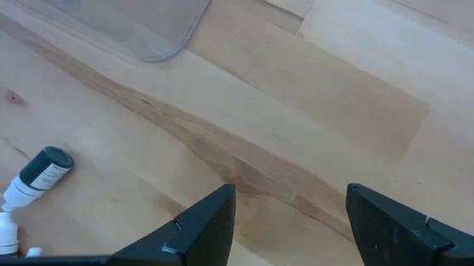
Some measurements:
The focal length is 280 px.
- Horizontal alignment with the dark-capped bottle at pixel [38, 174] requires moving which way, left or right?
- left
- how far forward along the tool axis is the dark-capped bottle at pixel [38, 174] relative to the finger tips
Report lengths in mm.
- about 58 mm
